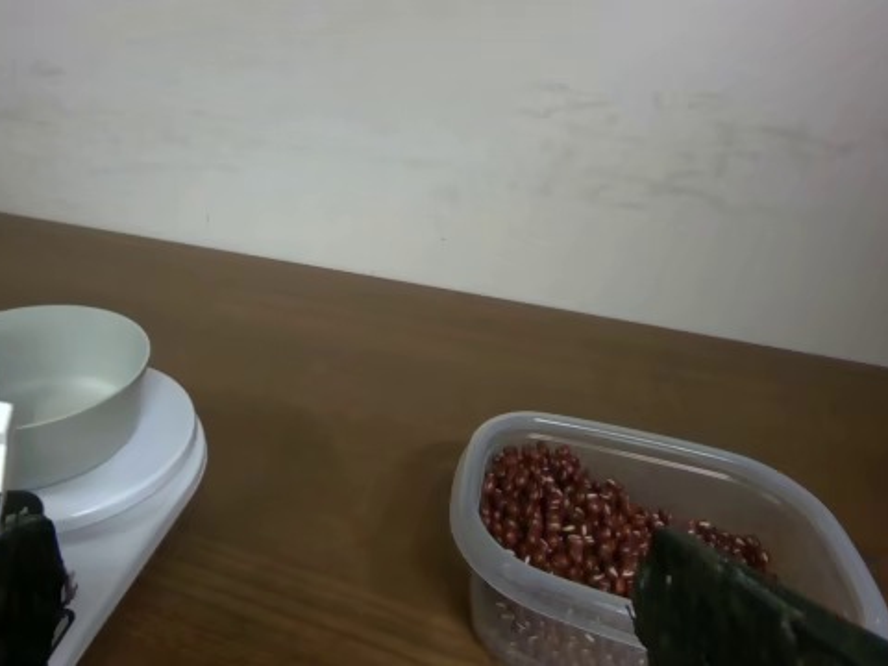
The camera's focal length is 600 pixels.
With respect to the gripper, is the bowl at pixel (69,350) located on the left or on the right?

Left

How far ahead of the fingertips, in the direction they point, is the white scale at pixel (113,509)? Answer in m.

0.154m

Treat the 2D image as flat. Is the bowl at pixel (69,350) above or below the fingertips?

Above

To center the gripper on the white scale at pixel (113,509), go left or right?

Left

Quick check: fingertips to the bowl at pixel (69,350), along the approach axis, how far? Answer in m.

0.247m

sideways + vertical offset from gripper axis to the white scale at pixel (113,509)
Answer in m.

0.119m left / 0.127m down

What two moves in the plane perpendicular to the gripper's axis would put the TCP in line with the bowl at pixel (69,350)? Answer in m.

0.174m left / 0.088m down

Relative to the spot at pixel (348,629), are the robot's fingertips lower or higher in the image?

Higher

